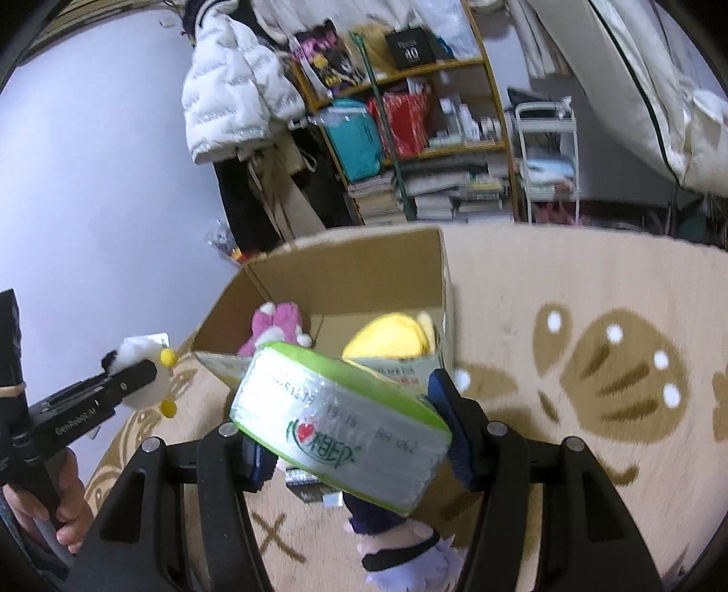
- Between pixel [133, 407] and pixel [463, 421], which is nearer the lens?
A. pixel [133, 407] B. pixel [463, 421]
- B
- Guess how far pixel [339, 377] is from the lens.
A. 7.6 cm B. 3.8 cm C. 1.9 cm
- A
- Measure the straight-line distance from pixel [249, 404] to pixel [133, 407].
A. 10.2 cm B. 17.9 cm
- B
